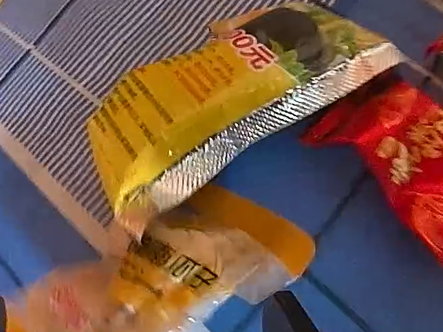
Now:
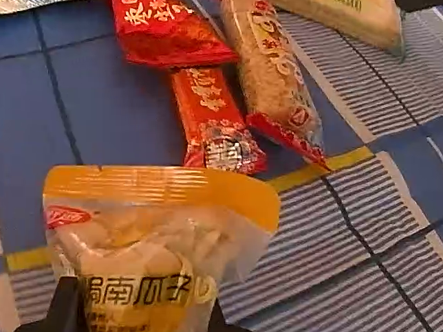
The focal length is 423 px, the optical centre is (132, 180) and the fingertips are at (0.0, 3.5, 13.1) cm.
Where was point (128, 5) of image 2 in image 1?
[376, 140]
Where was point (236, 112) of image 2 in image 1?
out of view
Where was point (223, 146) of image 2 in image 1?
out of view
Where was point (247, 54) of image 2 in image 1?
out of view
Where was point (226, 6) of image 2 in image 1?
out of view
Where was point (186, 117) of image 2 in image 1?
out of view
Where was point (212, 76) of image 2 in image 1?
out of view
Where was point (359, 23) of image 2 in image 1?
out of view
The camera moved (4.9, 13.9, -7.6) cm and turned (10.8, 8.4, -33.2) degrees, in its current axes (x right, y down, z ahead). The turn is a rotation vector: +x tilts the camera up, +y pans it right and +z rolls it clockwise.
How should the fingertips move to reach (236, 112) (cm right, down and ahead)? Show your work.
Match in image 1: out of view, so can't triangulate
Depth by eye ≈ 16.3 cm
Right of the camera = (x - centre x) * depth / focal length = (236 - 132) * 16.3 / 423 = 4.0 cm
Down from the camera = (y - centre y) * depth / focal length = (112 - 180) * 16.3 / 423 = -2.6 cm
From the fingertips = (right, down, depth) - fingertips = (4.0, -2.6, 16.3) - (0.0, 3.5, 13.1) = (4.0, -6.1, 3.2) cm
Between the fingers? no
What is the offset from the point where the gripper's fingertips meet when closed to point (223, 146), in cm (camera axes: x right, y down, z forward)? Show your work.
Match in image 1: out of view, so can't triangulate
Depth by eye ≈ 15.8 cm
Right of the camera = (x - centre x) * depth / focal length = (223 - 132) * 15.8 / 423 = 3.4 cm
Down from the camera = (y - centre y) * depth / focal length = (146 - 180) * 15.8 / 423 = -1.3 cm
From the fingertips = (right, down, depth) - fingertips = (3.4, -1.3, 15.8) - (0.0, 3.5, 13.1) = (3.4, -4.8, 2.7) cm
Between the fingers? no
